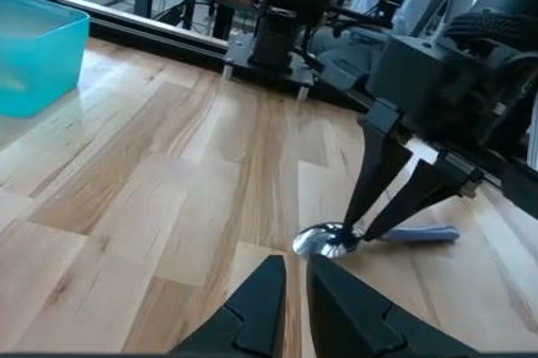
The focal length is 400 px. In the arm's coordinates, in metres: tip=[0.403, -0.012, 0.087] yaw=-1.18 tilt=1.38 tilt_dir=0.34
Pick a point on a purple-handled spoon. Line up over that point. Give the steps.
Purple-handled spoon: at (359, 237)
Where the gripper would land: below the picture
Offset right in the picture ≈ 0.085 m
Offset up in the picture ≈ 0.157 m
Picture right, in the arm's axes = (cos(yaw), sin(yaw)) = (cos(-1.18), sin(-1.18)) = (0.381, -0.925)
Picture up, in the arm's axes = (-sin(yaw), cos(yaw)) = (0.925, 0.381)
Move = offset right · picture right + offset up · picture up = 0.085 · (0.381, -0.925) + 0.157 · (0.925, 0.381) = (0.178, -0.019) m
New position = tip + move = (0.403, -0.012) + (0.178, -0.019) = (0.581, -0.031) m
Distance to move = √(0.178² + (-0.019)²) = 0.179 m
Lined up to begin with (within 0.02 m)? 0.179 ≥ 0.02, so no
